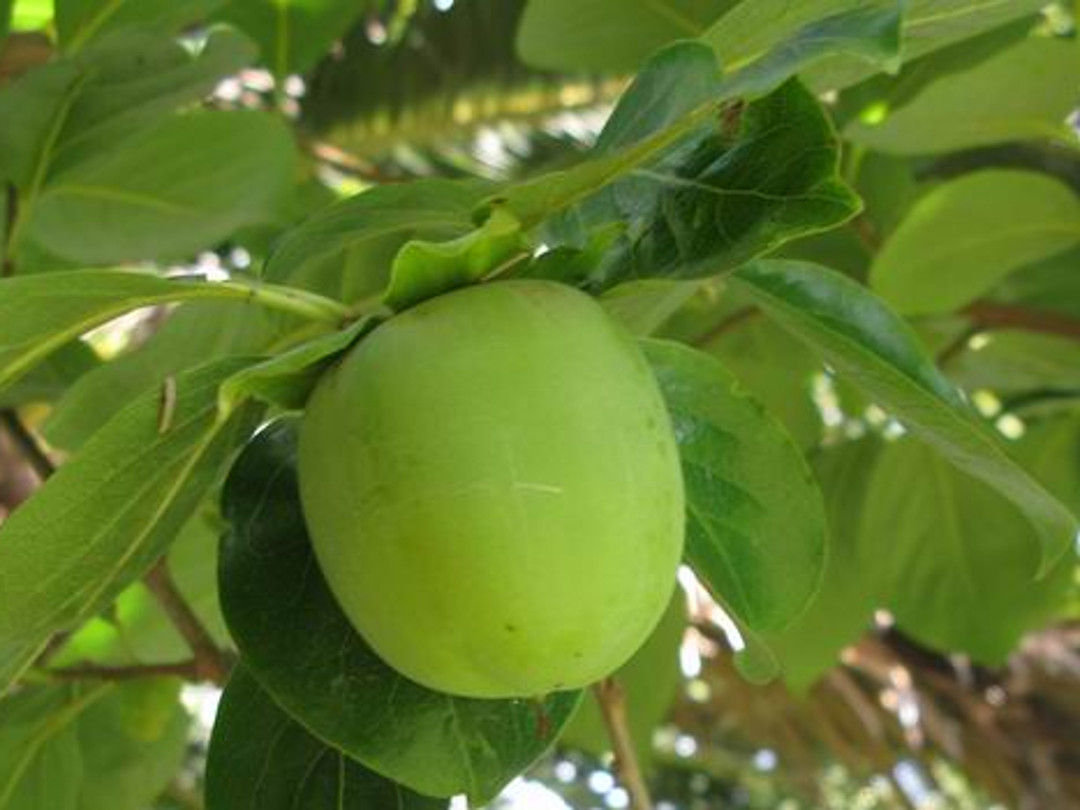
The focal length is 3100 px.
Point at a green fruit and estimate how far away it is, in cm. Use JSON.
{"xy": [496, 489], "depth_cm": 43.1}
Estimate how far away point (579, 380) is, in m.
0.439
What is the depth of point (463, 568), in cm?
43.4
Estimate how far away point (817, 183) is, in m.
0.447
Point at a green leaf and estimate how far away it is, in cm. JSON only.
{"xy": [343, 660], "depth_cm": 48.8}
